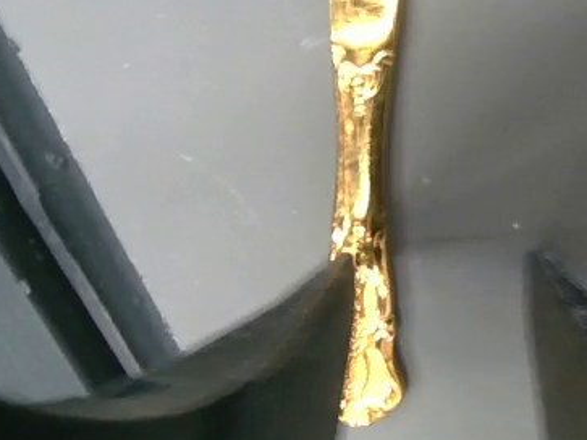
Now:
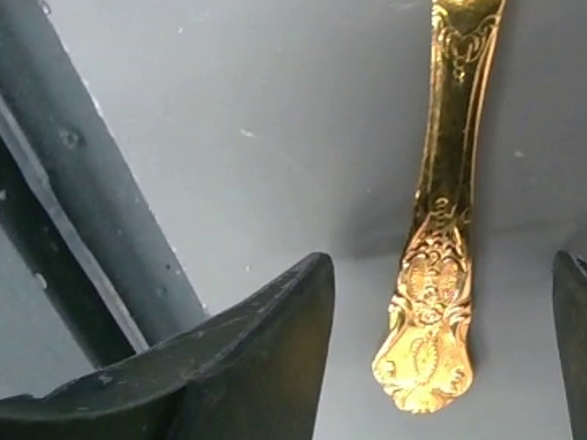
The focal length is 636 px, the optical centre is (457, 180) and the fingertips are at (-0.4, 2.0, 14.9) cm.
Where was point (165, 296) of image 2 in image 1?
[141, 305]
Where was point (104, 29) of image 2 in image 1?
[64, 66]
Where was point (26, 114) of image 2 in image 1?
[19, 138]
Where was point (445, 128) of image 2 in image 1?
[353, 156]
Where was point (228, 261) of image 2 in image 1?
[181, 274]
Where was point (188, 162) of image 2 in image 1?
[141, 183]
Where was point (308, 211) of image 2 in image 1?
[242, 229]
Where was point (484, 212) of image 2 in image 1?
[398, 235]
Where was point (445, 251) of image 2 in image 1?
[364, 271]
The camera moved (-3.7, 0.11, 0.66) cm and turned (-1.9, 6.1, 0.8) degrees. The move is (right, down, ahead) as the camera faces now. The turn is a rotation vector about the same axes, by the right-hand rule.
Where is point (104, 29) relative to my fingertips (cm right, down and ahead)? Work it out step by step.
In image 1: (64, 66)
Lens distortion: small
Without the rotation = (64, 66) rotated by (1.9, -6.1, -0.8) degrees = (-42, 41)
Disparity in x = -42 - 104 = -146 px
Pixels from centre = -42 - 457 = -499 px
Depth = (focal length · move right - pixels from centre · move ahead) / disparity = (636 · (-3.7) - (-499) · 0.66) / (-146) = (-2353.2 - (-329.34)) / (-146) = -2023.86 / (-146) = 13.9 cm
Right of the camera = (x - centre x) · depth / focal length = (104 - 457) · 13.9 / 636 = -7.7 cm
Down from the camera = (y - centre y) · depth / focal length = (29 - 180) · 13.9 / 636 = -3.3 cm
From the fingertips = (right, down, depth) - fingertips = (-7.7, -3.3, 13.9) - (-0.4, 2.0, 14.9) = (-7.3, -5.3, -1.0) cm
Between the fingers? no
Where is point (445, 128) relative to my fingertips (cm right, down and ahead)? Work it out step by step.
In image 1: (353, 156)
Lens distortion: small
Without the rotation = (353, 156) rotated by (1.9, -6.1, -0.8) degrees = (281, 136)
Disparity in x = 281 - 445 = -164 px
Pixels from centre = 281 - 457 = -176 px
Depth = (focal length · move right - pixels from centre · move ahead) / disparity = (636 · (-3.7) - (-176) · 0.66) / (-164) = (-2353.2 - (-116.16)) / (-164) = -2237.04 / (-164) = 13.6 cm
Right of the camera = (x - centre x) · depth / focal length = (445 - 457) · 13.6 / 636 = -0.3 cm
Down from the camera = (y - centre y) · depth / focal length = (128 - 180) · 13.6 / 636 = -1.1 cm
From the fingertips = (right, down, depth) - fingertips = (-0.3, -1.1, 13.6) - (-0.4, 2.0, 14.9) = (0.1, -3.1, -1.3) cm
Between the fingers? no
